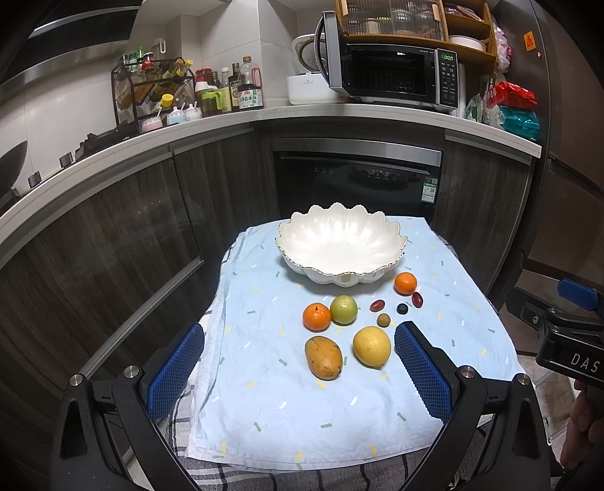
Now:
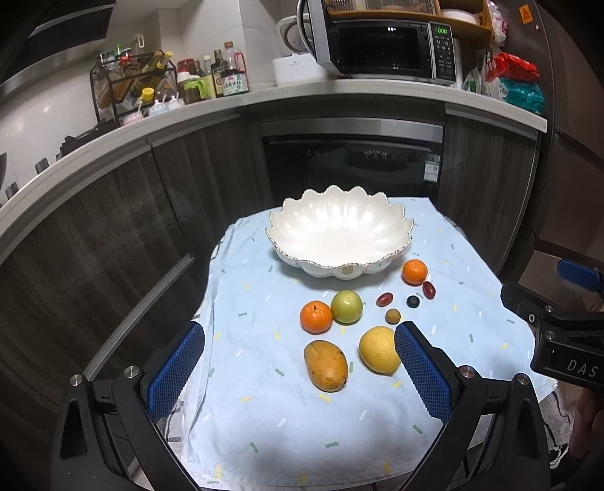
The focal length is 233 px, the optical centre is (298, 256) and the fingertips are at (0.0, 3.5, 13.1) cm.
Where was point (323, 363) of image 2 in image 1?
[321, 353]
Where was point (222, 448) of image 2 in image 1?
[228, 426]
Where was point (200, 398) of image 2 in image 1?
[211, 382]
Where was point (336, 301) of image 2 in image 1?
[335, 305]
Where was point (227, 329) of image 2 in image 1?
[236, 324]
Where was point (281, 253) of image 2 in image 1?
[288, 261]
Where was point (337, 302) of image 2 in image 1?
[335, 305]
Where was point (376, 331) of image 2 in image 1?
[368, 329]
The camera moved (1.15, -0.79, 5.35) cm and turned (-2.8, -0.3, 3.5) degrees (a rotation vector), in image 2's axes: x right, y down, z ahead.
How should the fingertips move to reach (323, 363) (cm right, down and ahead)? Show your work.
Same point in image 1: (321, 353)
Lens distortion: small
Without the rotation = (321, 353) rotated by (2.8, 0.3, -3.5) degrees = (327, 338)
Parallax in y = 338 - 363 = -25 px
Pixels from centre = 338 - 256 = 82 px
Depth = (focal length * move down - pixels from centre * move ahead) / parallax = (233 * (-0.79) - 82 * 5.35) / (-25) = (-184.07 - 438.7) / (-25) = -622.77 / (-25) = 24.9 cm
Right of the camera ~ 2.9 cm
Down from the camera ~ 12.4 cm
From the fingertips = (right, down, depth) - fingertips = (2.9, 12.4, 24.9) - (0.0, 3.5, 13.1) = (2.9, 8.9, 11.8) cm
Is that point where the fingertips would close? no
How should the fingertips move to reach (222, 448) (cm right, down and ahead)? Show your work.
Same point in image 1: (228, 426)
Lens distortion: too large to triangulate
Estimated depth ~ 19.4 cm
Right of the camera ~ -9.0 cm
Down from the camera ~ 22.7 cm
From the fingertips = (right, down, depth) - fingertips = (-9.0, 22.7, 19.4) - (0.0, 3.5, 13.1) = (-9.0, 19.2, 6.3) cm
Is that point where the fingertips would close? no
